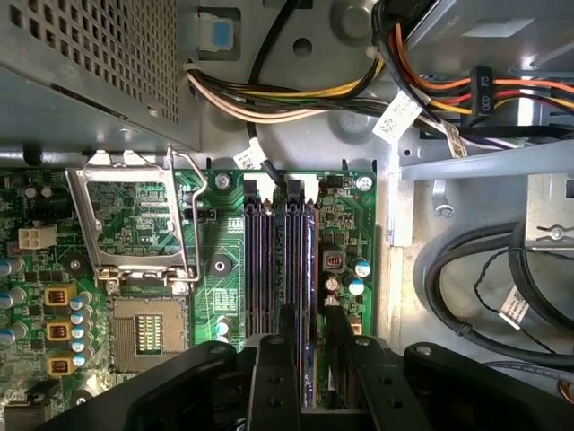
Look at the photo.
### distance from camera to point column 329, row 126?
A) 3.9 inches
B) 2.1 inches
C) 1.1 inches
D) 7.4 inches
D

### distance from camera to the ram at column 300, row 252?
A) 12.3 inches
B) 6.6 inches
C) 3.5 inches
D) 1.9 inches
B

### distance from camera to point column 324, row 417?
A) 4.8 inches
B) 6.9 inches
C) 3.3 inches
C

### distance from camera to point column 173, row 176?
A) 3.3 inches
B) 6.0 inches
B

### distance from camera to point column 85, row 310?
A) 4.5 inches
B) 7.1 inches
B

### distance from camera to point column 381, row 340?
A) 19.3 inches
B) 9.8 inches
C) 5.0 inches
C

